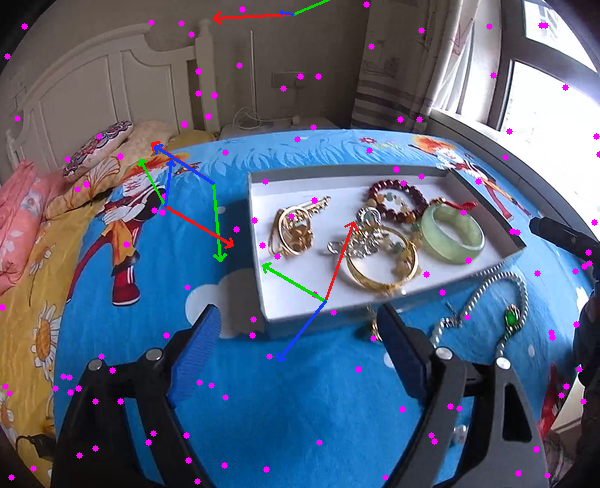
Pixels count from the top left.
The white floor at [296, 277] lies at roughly 179 mm from the camera.
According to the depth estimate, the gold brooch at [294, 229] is 199 mm from the camera.
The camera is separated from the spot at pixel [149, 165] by 340 mm.
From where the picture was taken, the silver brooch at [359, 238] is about 197 mm away.
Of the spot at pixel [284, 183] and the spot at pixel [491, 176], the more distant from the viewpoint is the spot at pixel [491, 176].
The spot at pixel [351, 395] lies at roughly 120 mm from the camera.
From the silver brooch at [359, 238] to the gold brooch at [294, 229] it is 57 mm.
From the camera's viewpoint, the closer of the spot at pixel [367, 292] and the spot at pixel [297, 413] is the spot at pixel [297, 413].
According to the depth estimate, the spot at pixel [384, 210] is 232 mm from the camera.
